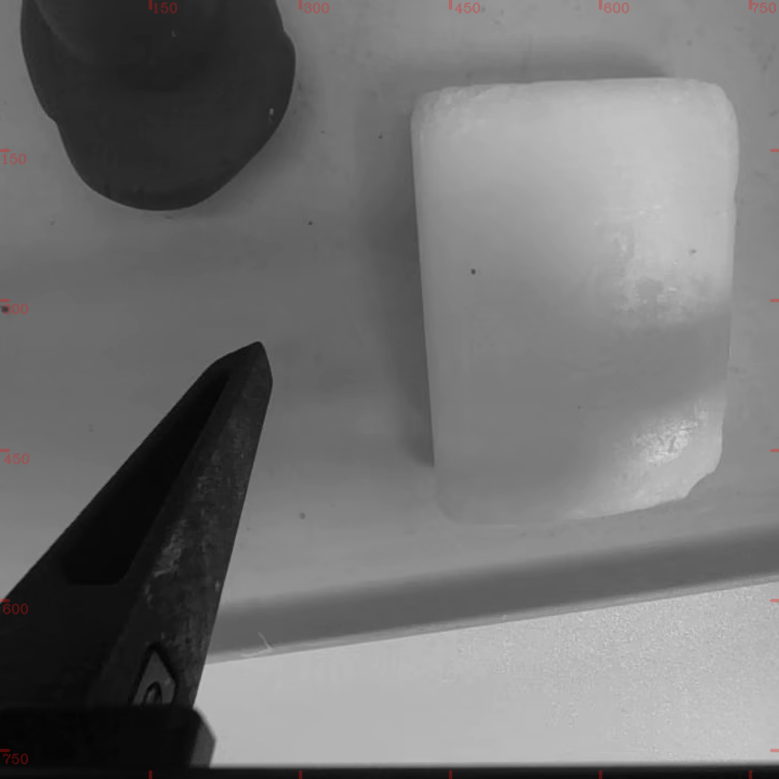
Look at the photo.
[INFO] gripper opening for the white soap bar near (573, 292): 5.9 cm
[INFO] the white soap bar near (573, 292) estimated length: 8.4 cm
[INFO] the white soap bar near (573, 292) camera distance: 12.9 cm
